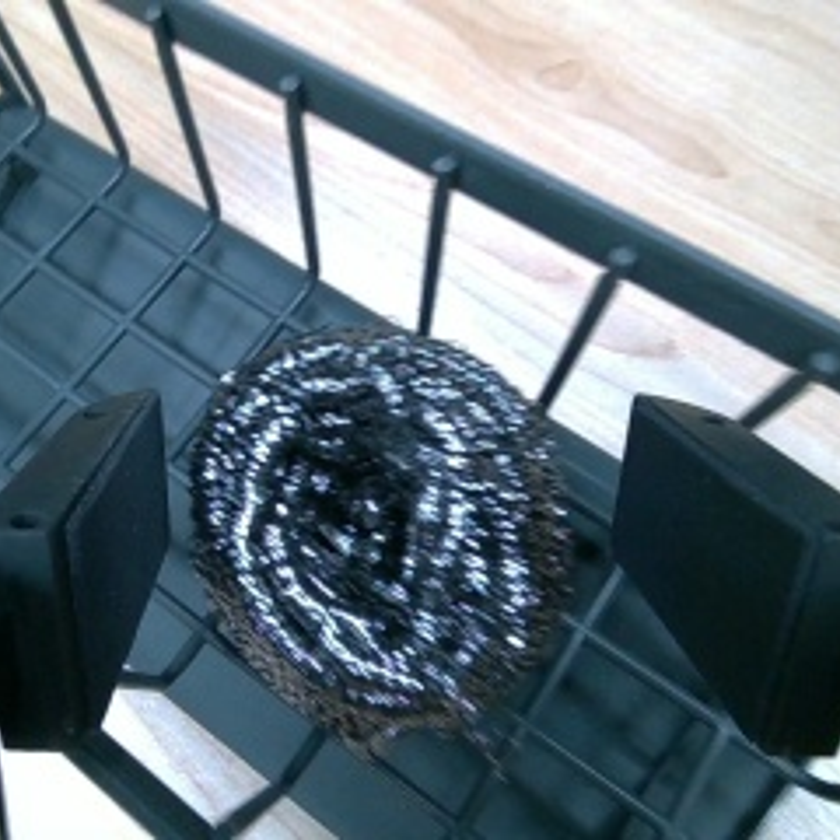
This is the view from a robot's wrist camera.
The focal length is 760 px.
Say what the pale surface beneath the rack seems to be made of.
Wood or wood-look laminate

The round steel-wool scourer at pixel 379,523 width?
~4.7 cm

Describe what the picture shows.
A round, shiny metal scourer sits in a dark wire rack on a pale wood-grain surface, with a black gripper jaw on either side of it.

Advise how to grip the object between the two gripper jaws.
Squeeze gently around its sides

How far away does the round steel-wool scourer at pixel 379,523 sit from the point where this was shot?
~9.5 cm

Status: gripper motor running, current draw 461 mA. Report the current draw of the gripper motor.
The gripper motor is drawing 461 mA.

